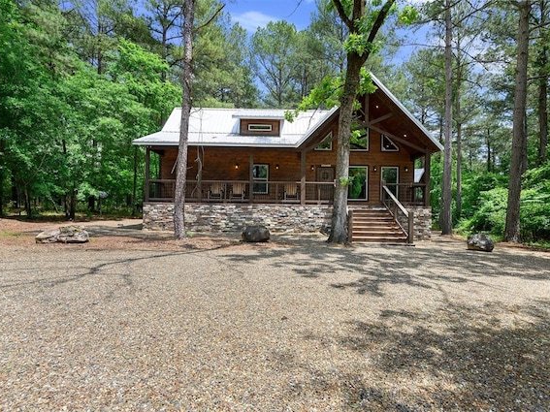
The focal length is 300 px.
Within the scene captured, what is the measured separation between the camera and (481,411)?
76.3 inches

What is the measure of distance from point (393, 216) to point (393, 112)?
446cm

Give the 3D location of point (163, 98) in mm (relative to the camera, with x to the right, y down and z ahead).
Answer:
(-7110, -6887, 19688)

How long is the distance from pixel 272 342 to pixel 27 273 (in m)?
4.65

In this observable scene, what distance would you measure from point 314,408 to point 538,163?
70.9 ft

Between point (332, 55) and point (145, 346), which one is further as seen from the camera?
point (332, 55)

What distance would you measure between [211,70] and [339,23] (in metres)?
9.57

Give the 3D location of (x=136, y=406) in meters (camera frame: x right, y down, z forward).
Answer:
(-0.89, 1.29, 1.99)

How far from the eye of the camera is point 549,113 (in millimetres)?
17823

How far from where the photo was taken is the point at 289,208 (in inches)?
505

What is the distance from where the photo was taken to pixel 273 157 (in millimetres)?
15212

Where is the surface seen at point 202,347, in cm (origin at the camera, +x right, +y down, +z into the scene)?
(-66, 129, 279)

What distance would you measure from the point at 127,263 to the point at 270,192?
948 cm

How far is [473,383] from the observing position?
2257 mm

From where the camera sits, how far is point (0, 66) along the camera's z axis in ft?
43.7

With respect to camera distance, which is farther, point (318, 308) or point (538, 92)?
point (538, 92)

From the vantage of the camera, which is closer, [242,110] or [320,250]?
[320,250]

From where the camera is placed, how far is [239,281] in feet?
16.4

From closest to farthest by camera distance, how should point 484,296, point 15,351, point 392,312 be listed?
point 15,351, point 392,312, point 484,296

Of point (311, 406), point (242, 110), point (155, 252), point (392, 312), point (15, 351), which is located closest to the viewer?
point (311, 406)

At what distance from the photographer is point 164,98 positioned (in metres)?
19.8

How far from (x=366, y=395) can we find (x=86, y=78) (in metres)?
20.2

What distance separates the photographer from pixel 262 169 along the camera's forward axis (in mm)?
15422
